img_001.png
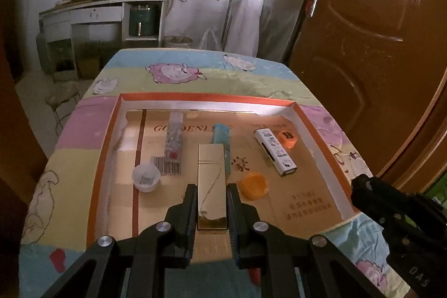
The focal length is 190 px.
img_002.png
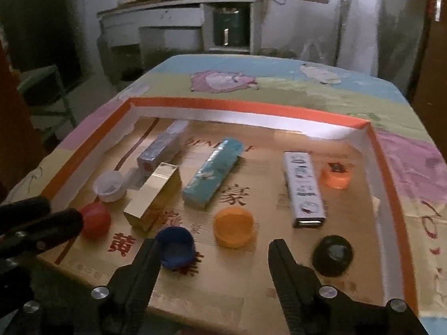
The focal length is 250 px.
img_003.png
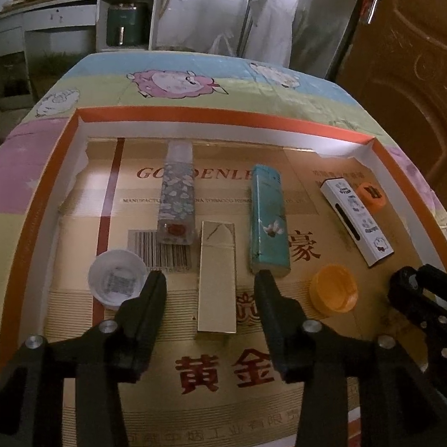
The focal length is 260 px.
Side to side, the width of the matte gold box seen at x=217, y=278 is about 1.8 cm.
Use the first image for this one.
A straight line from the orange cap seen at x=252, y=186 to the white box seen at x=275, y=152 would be 6.6 cm long.
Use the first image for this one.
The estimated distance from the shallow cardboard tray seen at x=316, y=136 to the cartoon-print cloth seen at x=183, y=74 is 29.5 cm.
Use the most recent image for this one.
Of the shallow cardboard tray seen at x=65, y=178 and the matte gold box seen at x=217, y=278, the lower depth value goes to the matte gold box.
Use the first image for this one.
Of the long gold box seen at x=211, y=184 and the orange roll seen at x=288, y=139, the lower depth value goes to the long gold box.
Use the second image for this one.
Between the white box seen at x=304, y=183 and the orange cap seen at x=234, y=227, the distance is 7.2 cm.
